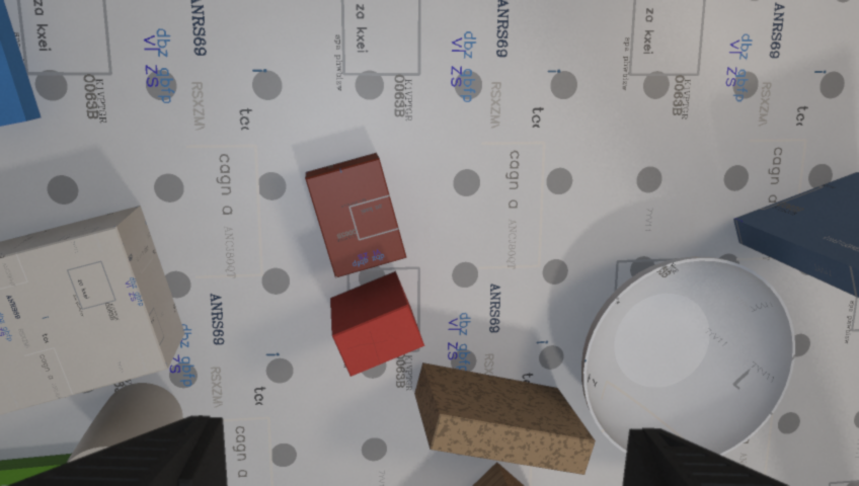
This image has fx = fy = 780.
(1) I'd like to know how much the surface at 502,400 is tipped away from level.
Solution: 90°.
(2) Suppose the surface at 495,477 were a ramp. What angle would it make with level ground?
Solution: 90°.
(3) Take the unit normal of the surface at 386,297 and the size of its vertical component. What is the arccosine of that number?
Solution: 90°.
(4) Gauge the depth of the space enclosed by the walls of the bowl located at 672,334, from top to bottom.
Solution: 0.038 m.
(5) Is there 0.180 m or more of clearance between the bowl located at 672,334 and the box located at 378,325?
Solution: No.
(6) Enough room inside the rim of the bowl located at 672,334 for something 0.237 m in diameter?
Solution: No.
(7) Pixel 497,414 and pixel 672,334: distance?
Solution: 0.133 m.
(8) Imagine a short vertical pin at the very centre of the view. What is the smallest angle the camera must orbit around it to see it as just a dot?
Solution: 16°.
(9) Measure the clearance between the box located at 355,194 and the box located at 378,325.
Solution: 0.012 m.
